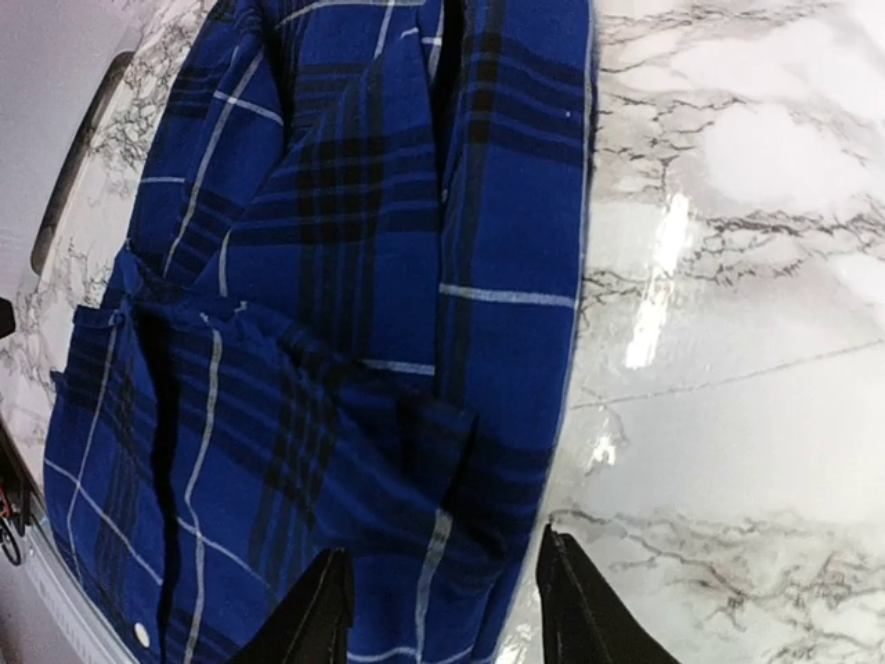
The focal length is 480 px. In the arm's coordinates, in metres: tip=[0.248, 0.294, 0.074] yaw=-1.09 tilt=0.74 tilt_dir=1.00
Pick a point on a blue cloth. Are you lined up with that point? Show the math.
Blue cloth: at (321, 358)
Spot straight below the gripper: (476, 540)
Offset right in the picture ≈ -0.043 m
Offset up in the picture ≈ 0.049 m
Picture right, in the arm's axes = (cos(yaw), sin(yaw)) = (cos(-1.09), sin(-1.09)) = (0.462, -0.887)
Picture up, in the arm's axes = (-sin(yaw), cos(yaw)) = (0.887, 0.462)
Move = offset right · picture right + offset up · picture up = -0.043 · (0.462, -0.887) + 0.049 · (0.887, 0.462) = (0.024, 0.061) m
Target = tip + move = (0.248, 0.294) + (0.024, 0.061) = (0.272, 0.355) m
Length of the move = √(0.024² + 0.061²) = 0.066 m
Lined up (within 0.02 m)? 0.066 ≥ 0.02, so no
